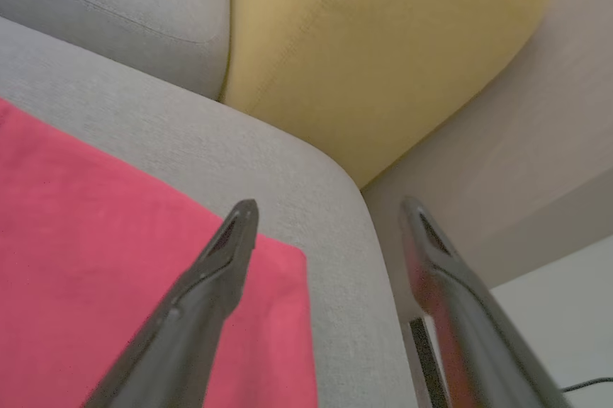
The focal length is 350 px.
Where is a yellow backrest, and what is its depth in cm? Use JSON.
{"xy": [380, 19], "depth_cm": 38.8}
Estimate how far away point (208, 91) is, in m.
0.501
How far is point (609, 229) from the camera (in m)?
0.450
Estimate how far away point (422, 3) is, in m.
0.379
